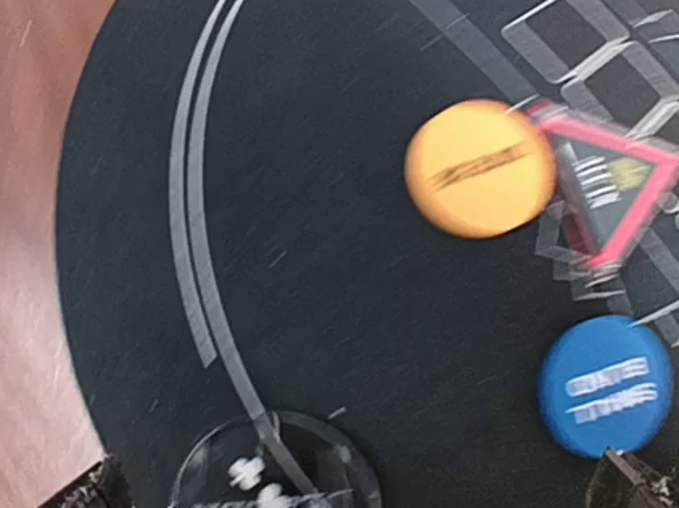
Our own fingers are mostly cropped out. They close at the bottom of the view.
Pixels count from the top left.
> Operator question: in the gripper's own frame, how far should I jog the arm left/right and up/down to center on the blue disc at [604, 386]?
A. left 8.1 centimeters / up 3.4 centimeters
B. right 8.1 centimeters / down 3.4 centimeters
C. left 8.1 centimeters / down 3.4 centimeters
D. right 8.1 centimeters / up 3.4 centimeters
B
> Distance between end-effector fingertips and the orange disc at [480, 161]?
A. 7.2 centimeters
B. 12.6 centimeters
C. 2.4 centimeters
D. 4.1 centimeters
B
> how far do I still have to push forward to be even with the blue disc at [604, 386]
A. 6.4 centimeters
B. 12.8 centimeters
A
